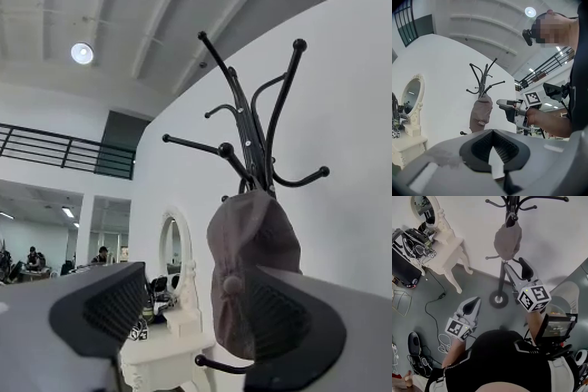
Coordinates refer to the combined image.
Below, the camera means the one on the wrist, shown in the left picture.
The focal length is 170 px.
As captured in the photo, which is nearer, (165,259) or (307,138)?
(307,138)

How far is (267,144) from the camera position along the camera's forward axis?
0.912 ft

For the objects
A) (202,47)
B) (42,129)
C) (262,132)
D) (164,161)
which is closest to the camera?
(262,132)

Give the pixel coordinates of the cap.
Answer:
[250,247]

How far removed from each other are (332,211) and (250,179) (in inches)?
13.27

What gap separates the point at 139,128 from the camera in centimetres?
456.5

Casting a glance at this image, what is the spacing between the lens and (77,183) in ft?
10.18

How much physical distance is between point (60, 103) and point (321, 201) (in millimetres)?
5652

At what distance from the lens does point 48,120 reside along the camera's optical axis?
10.354 feet

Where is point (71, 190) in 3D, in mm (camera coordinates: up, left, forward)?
(73, 2558, 3003)

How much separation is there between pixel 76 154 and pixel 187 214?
11.748 ft

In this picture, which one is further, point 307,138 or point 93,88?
point 93,88

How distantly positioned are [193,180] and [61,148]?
12.360ft

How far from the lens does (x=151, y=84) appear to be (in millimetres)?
4808

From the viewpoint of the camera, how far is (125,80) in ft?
15.11

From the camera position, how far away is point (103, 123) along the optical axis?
398.3cm

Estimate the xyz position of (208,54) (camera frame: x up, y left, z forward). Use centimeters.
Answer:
(395.5, -37.1, 378.8)

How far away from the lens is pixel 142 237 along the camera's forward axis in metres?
2.18
